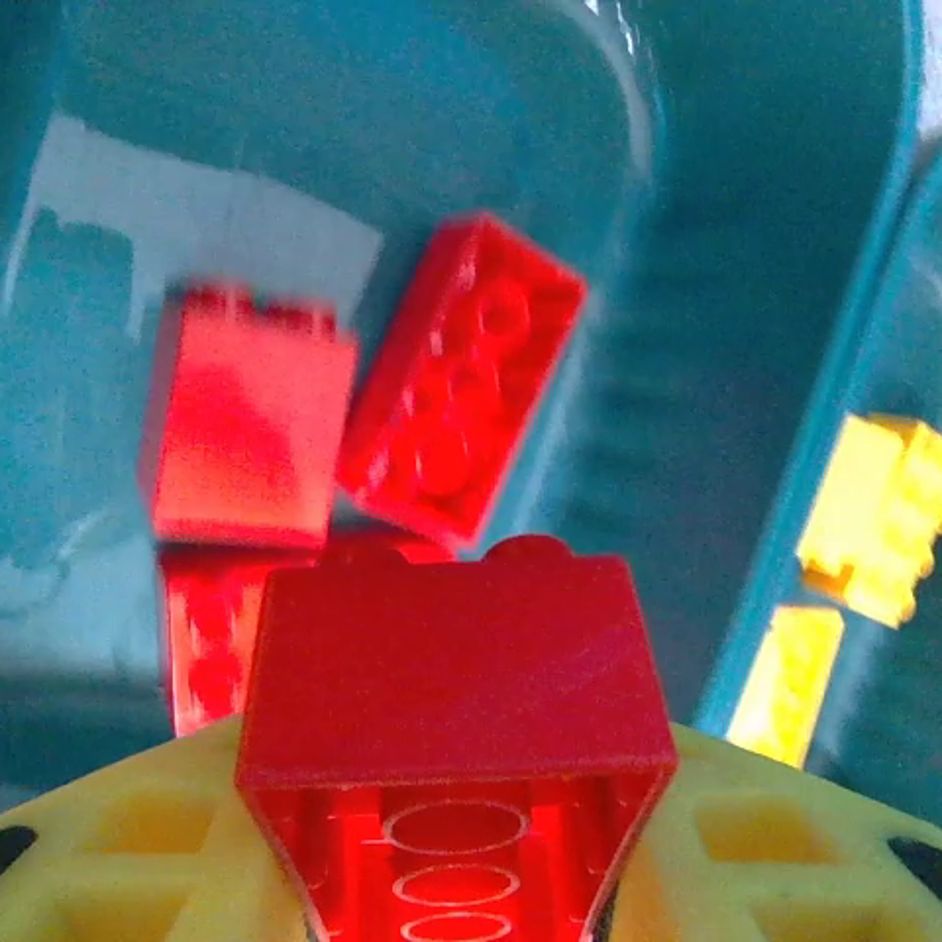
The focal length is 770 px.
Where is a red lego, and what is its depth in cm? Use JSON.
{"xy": [458, 756], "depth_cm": 5.8}
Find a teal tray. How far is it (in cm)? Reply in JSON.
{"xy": [36, 161], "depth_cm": 13.8}
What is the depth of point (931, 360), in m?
0.272
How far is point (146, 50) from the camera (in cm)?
14.3
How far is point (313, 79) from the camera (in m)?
0.158
